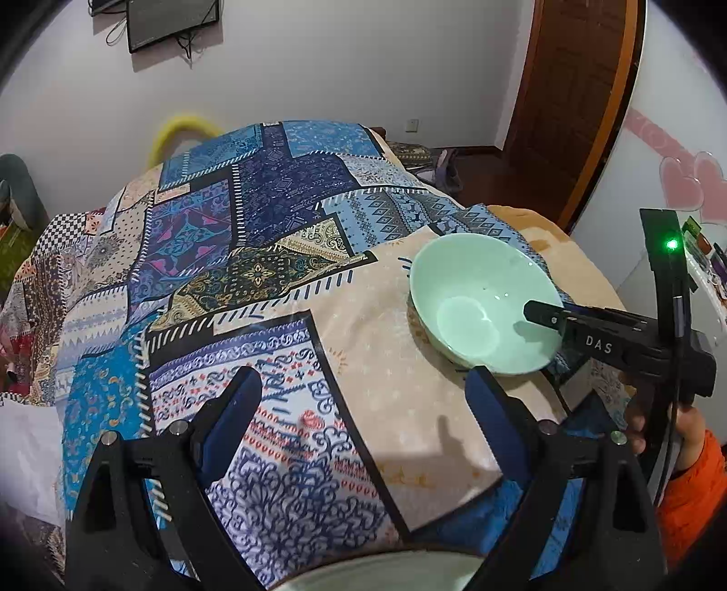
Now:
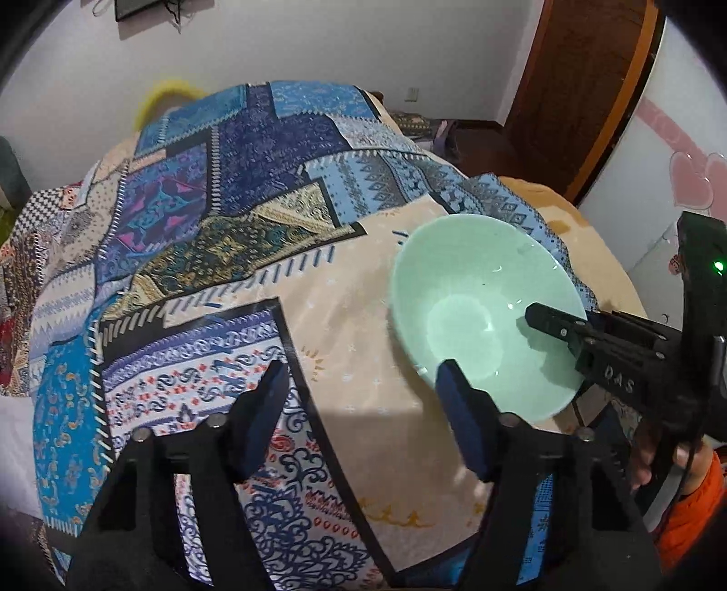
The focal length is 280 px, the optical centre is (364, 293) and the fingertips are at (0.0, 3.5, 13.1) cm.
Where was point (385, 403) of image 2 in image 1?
[396, 388]
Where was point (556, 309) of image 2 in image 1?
[546, 304]
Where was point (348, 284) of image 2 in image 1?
[365, 300]
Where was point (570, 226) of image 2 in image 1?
[551, 243]
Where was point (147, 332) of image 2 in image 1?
[196, 339]
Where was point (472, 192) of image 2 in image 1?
[464, 221]
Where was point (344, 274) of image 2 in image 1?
[361, 292]
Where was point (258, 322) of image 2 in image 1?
[294, 329]
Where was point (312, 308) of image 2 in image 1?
[337, 318]
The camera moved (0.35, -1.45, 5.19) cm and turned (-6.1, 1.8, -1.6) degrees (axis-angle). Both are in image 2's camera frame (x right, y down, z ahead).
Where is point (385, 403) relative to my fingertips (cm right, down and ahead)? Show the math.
Same point in image 1: (396, 388)
Lens distortion: small
With the camera's turn undone = (396, 388) rotated by (6.1, -1.8, 1.6) degrees = (384, 356)
Disparity in y = 356 - 403 = -47 px
Pixels from centre = 356 - 293 = 63 px
Depth = (focal length * move down - pixels from centre * move ahead) / disparity = (280 * (-1.45) - 63 * 5.19) / (-47) = (-406 - 326.97) / (-47) = -732.97 / (-47) = 15.6 cm
Right of the camera ~ 1.2 cm
Down from the camera ~ 6.5 cm
From the fingertips = (right, down, depth) - fingertips = (1.2, 6.5, 15.6) - (0.0, 3.5, 13.1) = (1.2, 3.0, 2.5) cm
Would the fingertips close on that exact spot? no
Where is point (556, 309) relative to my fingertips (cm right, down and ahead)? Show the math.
Same point in image 1: (546, 304)
Lens distortion: too large to triangulate
Estimated depth ~ 16.1 cm
Right of the camera ~ 13.4 cm
Down from the camera ~ 1.1 cm
From the fingertips = (right, down, depth) - fingertips = (13.4, 1.1, 16.1) - (0.0, 3.5, 13.1) = (13.4, -2.4, 3.0) cm
Would the fingertips close on that exact spot? no
